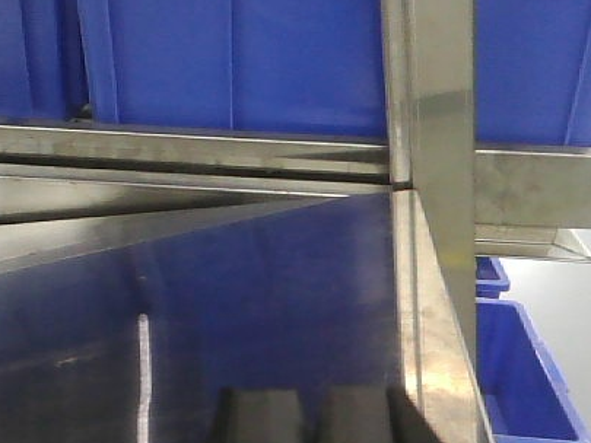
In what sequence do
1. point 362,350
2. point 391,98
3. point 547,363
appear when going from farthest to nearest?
point 547,363
point 391,98
point 362,350

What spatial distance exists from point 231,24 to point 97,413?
0.320 meters

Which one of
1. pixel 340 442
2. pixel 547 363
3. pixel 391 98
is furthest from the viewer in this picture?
pixel 547 363

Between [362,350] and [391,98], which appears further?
[391,98]

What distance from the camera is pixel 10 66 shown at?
634 millimetres

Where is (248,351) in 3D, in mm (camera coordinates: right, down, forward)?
(-24, 68, 372)

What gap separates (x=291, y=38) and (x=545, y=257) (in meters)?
0.303

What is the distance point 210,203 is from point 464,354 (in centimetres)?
30.0

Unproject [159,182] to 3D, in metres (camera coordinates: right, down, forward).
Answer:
(-0.112, -0.032, 0.605)

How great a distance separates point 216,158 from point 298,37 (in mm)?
122

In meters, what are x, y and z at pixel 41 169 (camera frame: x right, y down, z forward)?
(-0.210, -0.043, 0.609)

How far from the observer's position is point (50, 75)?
2.076 feet

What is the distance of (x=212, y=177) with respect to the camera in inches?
24.20

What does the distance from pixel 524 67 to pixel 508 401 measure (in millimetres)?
722

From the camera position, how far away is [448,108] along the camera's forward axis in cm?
54.2

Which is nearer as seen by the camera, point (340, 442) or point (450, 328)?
point (340, 442)

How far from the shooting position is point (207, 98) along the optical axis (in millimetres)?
592

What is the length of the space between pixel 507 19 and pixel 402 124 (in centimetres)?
11.5

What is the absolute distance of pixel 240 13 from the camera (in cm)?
55.8

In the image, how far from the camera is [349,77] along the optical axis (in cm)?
57.9

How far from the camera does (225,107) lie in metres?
0.599

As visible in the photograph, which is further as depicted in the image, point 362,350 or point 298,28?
point 298,28

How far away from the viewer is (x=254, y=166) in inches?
24.20
